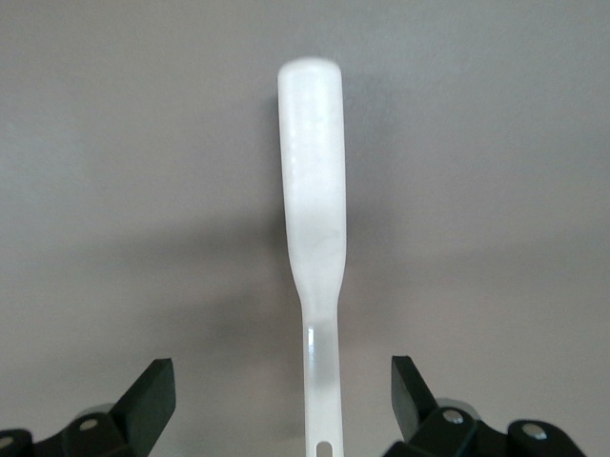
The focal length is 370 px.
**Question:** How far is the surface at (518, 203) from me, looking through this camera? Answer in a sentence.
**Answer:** The camera is separated from the surface at (518, 203) by 27.5 centimeters.

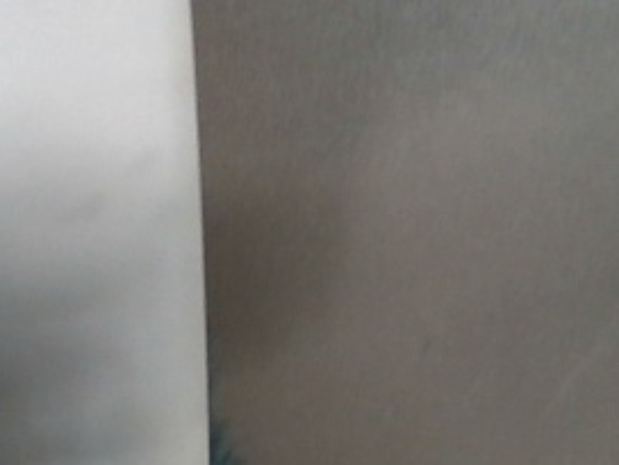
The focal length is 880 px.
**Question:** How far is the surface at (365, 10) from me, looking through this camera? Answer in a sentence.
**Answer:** The camera is separated from the surface at (365, 10) by 16.9 centimeters.

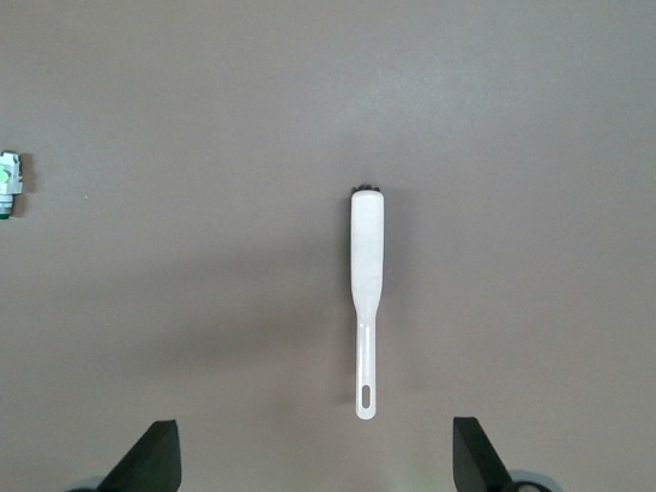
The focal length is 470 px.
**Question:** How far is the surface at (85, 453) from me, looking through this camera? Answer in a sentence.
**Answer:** The camera is separated from the surface at (85, 453) by 68.0 centimeters.

